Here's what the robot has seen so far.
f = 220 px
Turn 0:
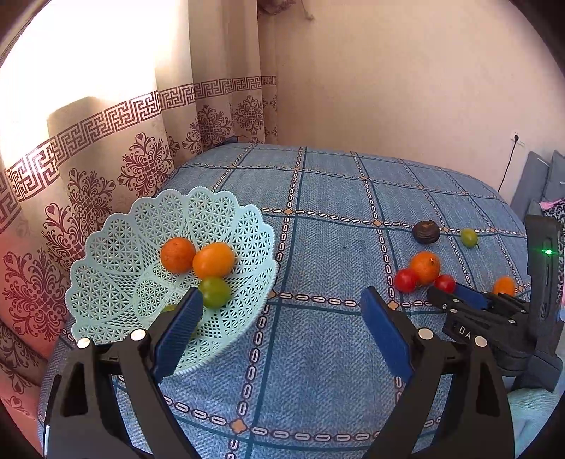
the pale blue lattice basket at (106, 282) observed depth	0.18 metres
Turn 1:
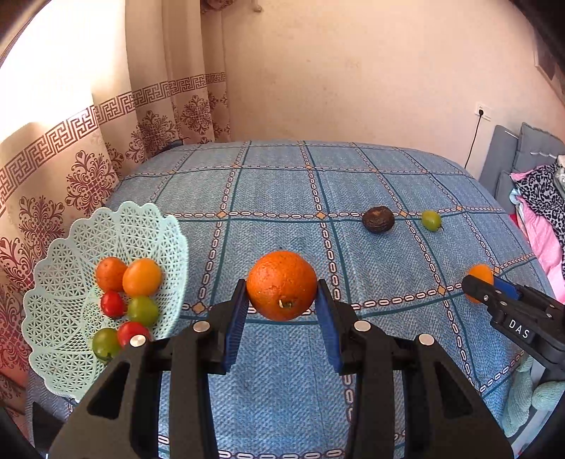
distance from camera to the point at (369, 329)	0.07 metres
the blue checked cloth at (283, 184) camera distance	0.32 metres
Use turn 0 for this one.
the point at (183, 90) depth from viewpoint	0.37 metres
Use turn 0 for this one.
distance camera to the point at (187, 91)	0.38 metres
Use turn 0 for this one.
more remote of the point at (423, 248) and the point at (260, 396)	The point at (423, 248)
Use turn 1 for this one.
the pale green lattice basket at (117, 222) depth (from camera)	0.21 metres
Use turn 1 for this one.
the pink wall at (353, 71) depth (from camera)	0.79 metres
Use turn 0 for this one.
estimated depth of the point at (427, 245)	0.25 metres
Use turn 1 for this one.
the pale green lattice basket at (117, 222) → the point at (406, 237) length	0.36 metres
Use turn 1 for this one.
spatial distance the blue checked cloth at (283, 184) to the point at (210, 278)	0.18 metres
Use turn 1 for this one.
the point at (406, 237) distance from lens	0.24 metres
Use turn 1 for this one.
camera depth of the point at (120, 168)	0.39 metres
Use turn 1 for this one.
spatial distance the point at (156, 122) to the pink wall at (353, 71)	0.89 metres
